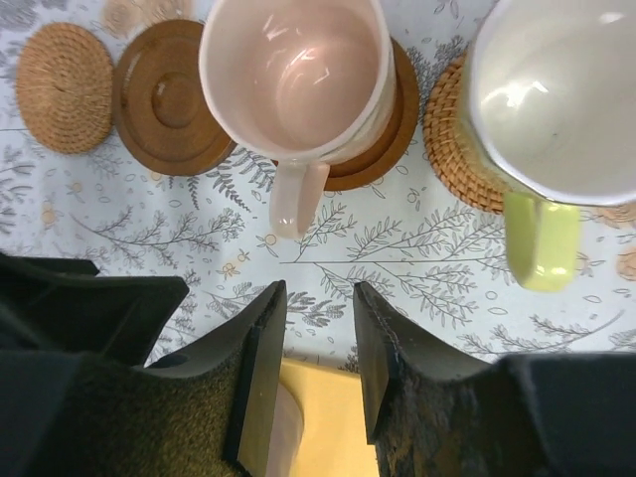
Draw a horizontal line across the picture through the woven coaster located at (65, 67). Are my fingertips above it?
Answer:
no
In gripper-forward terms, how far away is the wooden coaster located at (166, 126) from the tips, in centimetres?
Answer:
16.7
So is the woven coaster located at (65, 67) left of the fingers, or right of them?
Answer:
left
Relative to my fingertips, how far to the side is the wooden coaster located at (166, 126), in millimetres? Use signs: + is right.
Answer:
-115
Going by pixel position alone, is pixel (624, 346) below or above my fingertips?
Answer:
below
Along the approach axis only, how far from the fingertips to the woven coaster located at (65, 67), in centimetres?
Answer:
21.9
